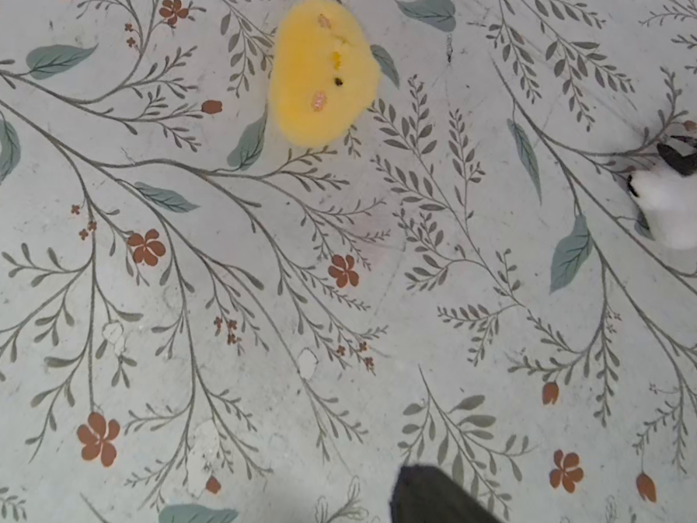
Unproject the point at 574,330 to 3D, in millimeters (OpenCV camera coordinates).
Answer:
(96, 27, 290)

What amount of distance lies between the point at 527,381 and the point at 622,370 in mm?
48

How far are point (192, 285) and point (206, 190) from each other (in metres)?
0.040

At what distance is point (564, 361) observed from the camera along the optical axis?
28.6 centimetres

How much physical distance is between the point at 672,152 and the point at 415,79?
0.392 feet

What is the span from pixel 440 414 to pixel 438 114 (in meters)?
0.129

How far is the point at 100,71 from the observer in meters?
0.206

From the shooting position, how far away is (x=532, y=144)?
0.291 m

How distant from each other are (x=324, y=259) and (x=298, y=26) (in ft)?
0.318

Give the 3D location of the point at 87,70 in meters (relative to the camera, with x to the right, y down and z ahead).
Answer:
(-0.113, -0.079, 0.204)

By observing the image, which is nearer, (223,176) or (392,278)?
(223,176)

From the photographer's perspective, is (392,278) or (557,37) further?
(557,37)

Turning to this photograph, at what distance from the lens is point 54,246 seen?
7.65 inches

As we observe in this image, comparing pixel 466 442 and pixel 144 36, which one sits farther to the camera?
pixel 466 442

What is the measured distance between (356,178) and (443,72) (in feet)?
0.230

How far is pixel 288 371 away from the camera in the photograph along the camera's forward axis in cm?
23.3

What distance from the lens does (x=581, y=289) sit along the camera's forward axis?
0.294m

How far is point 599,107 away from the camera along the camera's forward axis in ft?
1.013

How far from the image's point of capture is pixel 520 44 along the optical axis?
0.295 meters

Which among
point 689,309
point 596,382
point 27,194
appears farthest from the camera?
point 689,309

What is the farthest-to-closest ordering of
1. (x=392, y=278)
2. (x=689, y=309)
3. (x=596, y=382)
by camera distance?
(x=689, y=309) > (x=596, y=382) > (x=392, y=278)

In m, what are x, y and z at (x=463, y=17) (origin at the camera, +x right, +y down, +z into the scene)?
(0.055, -0.116, 0.283)

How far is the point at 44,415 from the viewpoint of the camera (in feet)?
0.622
